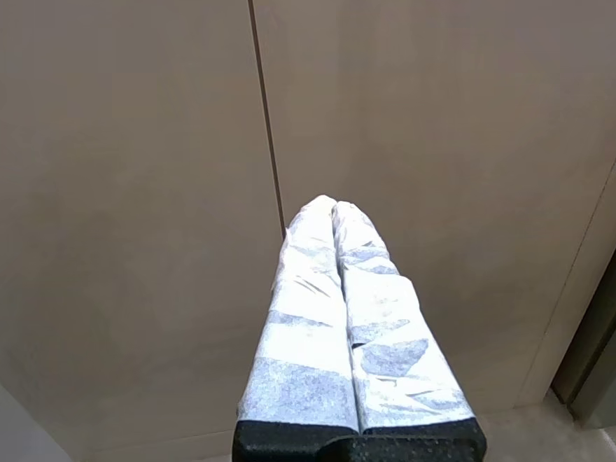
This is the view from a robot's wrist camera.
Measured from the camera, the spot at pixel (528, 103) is 57 cm away.
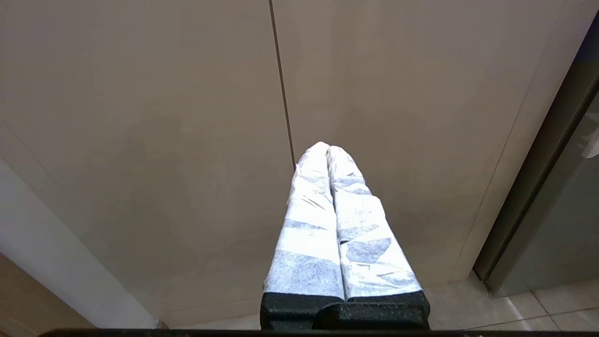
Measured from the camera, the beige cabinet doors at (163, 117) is 53 cm away.
